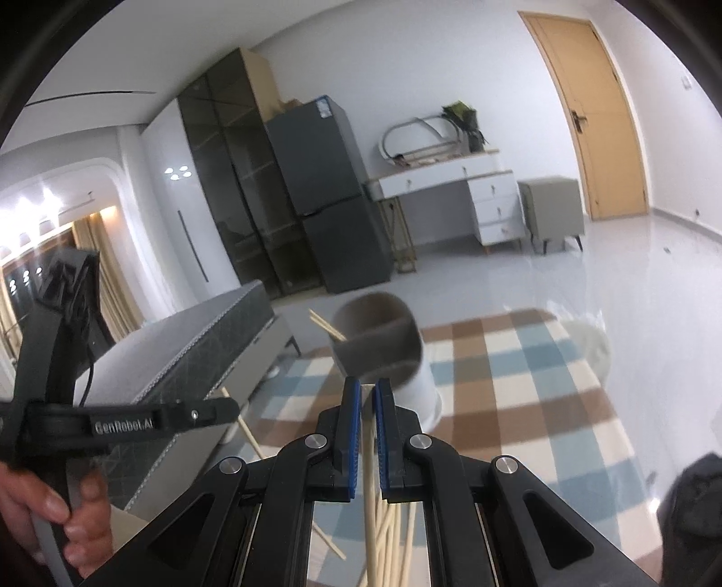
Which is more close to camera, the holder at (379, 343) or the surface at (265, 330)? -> The holder at (379, 343).
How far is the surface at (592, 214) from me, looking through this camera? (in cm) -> 182.2 cm from the camera.
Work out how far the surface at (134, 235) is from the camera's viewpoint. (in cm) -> It's roughly 204.4 cm from the lens.
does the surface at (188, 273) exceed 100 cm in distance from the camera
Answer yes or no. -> yes
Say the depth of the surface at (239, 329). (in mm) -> Its depth is about 1048 mm.
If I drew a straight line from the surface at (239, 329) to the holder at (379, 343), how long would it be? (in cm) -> Around 88.3 cm, point to point.
